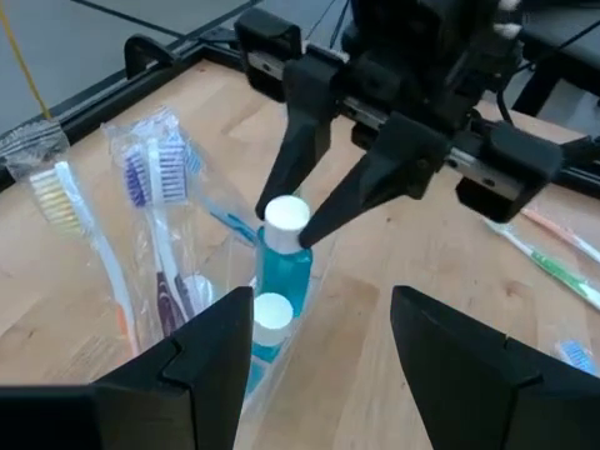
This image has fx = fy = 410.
- the green toothbrush side-to-side offset from the gripper axis: right: 259mm
- the green toothbrush forward distance from tips along the tool axis: 269mm
